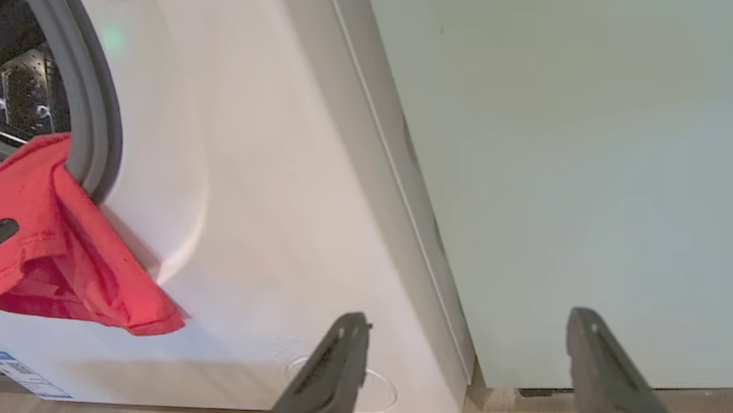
Relative to the camera, the point at (x=725, y=235) sits at a depth of 26 cm.
Of the point at (x=461, y=143) and the point at (x=651, y=124), the one in front from the camera's view is the point at (x=651, y=124).
Of the point at (x=598, y=59) and the point at (x=28, y=77), the camera is farther from the point at (x=28, y=77).
The estimated depth of the point at (x=606, y=120) from the camera is 24 cm.
The point at (x=25, y=63) sits 59 cm from the camera.
Measured point to point, the point at (x=651, y=124) and the point at (x=25, y=63) are 63 cm apart.
